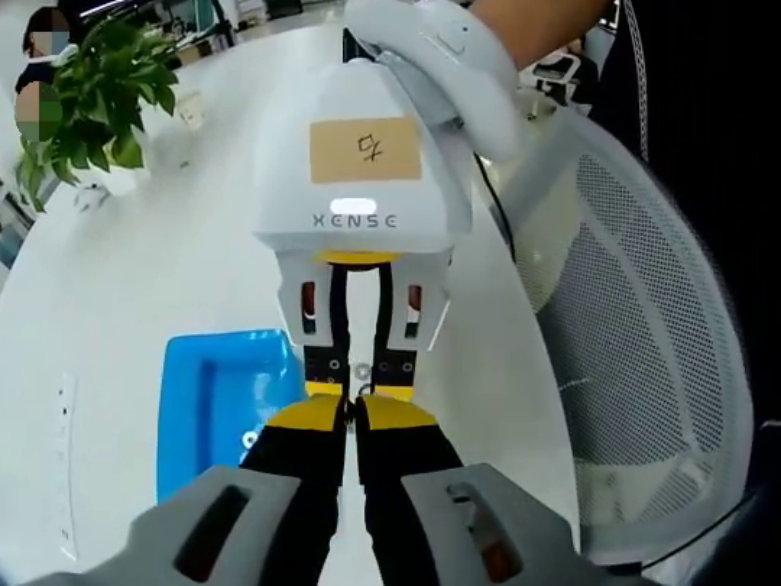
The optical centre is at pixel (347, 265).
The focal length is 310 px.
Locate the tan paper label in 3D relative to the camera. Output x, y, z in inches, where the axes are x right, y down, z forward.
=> (0.1, -1.0, 2.6)
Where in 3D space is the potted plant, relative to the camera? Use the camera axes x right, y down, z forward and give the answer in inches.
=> (-14.8, -12.1, 12.6)
